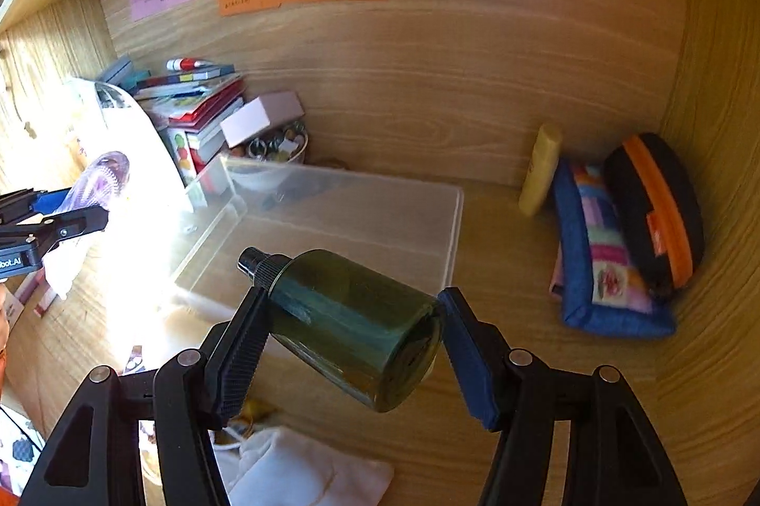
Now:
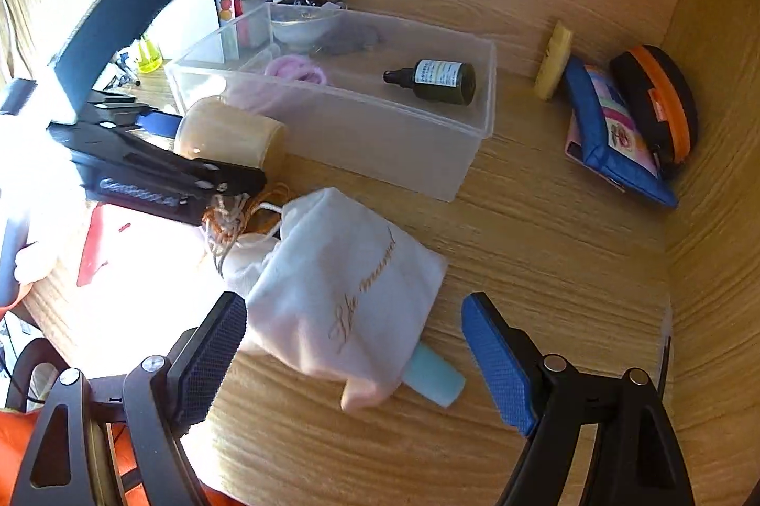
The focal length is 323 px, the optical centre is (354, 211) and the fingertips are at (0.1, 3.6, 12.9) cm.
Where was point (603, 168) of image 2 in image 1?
[585, 326]
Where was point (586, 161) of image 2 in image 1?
[567, 321]
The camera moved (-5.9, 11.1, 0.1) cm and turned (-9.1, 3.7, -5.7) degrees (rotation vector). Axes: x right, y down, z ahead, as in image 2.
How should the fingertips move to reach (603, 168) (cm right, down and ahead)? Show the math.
Same point in image 1: (585, 326)
Lens distortion: too large to triangulate
Estimated depth ≈ 21.7 cm
Right of the camera ≈ 21.7 cm
Down from the camera ≈ -3.8 cm
From the fingertips = (right, down, depth) - fingertips = (21.7, -3.8, 21.7) - (0.1, 3.6, 12.9) = (21.6, -7.4, 8.8) cm
Between the fingers? no
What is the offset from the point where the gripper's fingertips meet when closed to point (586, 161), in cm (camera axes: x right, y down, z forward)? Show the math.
Same point in image 1: (567, 321)
Lens distortion: too large to triangulate
Estimated depth ≈ 22.6 cm
Right of the camera ≈ 20.3 cm
Down from the camera ≈ -4.4 cm
From the fingertips = (right, down, depth) - fingertips = (20.3, -4.4, 22.6) - (0.1, 3.6, 12.9) = (20.2, -8.0, 9.7) cm
Between the fingers? no
